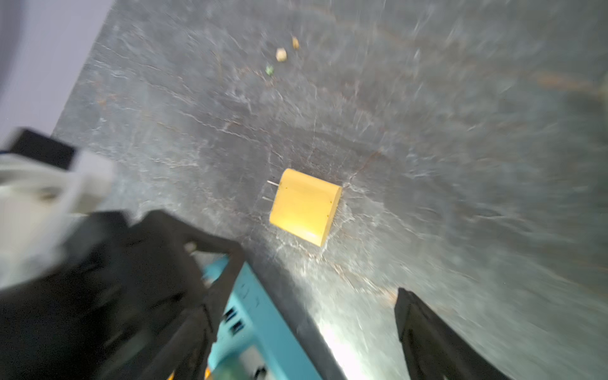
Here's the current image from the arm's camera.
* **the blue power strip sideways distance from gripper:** left 3.3 centimetres
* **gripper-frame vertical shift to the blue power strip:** down 4.8 centimetres
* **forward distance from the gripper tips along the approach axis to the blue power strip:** 2.3 centimetres
